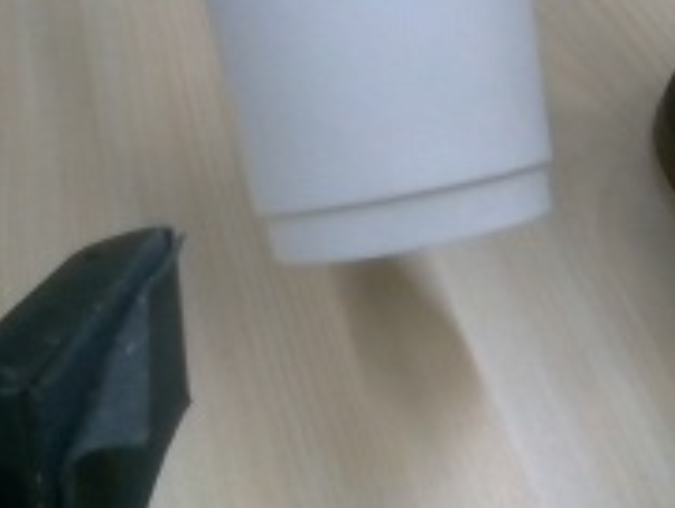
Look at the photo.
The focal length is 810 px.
(1) How far is point (143, 132) from where the picture was taken (centimetres)? Use a full sentence.
Solution: Judging by eye, point (143, 132) is 24.6cm from the camera.
(2) how far point (154, 117) from the cup at (367, 9)
Answer in centimetres. Use a full sentence.
Solution: The real-world distance between point (154, 117) and the cup at (367, 9) is approximately 13.2cm.
(3) Checking: how far is the cup at (367, 9) from my camera right now (centimetres)? Use a full sentence.
Solution: From where the picture was taken, the cup at (367, 9) is about 13.3cm away.
(4) What distance separates point (251, 435) from point (117, 289) (centimetres)? Use a full sentence.
Solution: Point (251, 435) and point (117, 289) are 12.2cm apart.
